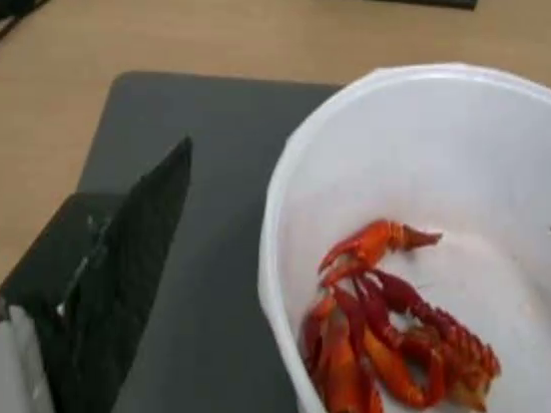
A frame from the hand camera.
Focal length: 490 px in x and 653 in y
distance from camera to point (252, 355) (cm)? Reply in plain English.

The depth of point (252, 355) is 28.4 cm.

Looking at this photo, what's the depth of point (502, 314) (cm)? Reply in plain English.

The range from the camera to point (502, 314) is 29.1 cm.

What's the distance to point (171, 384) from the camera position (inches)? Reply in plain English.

Point (171, 384) lies at roughly 10.8 in from the camera.

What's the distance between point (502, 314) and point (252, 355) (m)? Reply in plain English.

Taking depth into account, point (502, 314) and point (252, 355) are 0.155 m apart.

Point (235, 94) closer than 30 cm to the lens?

nope

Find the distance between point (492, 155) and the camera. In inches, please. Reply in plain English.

The depth of point (492, 155) is 11.4 in.

